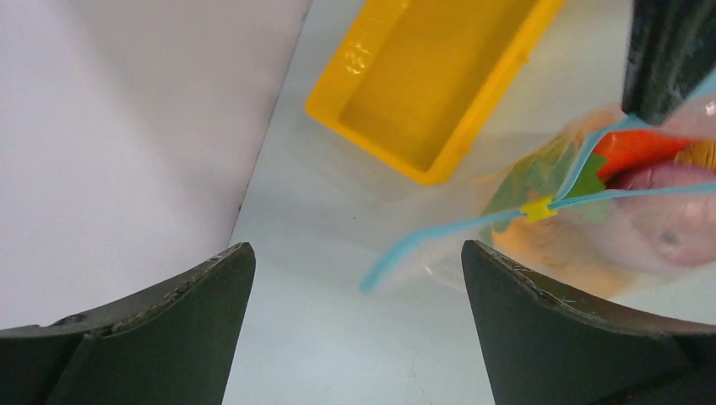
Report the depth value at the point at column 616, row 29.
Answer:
approx. 38.8 cm
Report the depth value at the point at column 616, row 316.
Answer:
approx. 7.3 cm
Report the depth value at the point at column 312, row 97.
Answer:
approx. 53.5 cm
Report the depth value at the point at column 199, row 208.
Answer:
approx. 61.3 cm
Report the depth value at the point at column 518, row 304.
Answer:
approx. 9.7 cm
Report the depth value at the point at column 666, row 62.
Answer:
approx. 11.8 cm
